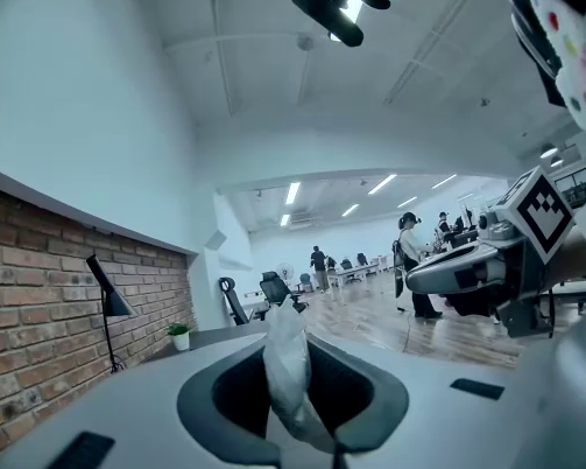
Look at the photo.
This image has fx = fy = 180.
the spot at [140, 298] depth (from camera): 0.80 metres
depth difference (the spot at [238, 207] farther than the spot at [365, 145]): 1.99 metres
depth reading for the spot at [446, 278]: 0.14 metres
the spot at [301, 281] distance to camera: 4.56 metres
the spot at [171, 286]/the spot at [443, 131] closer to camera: the spot at [171, 286]
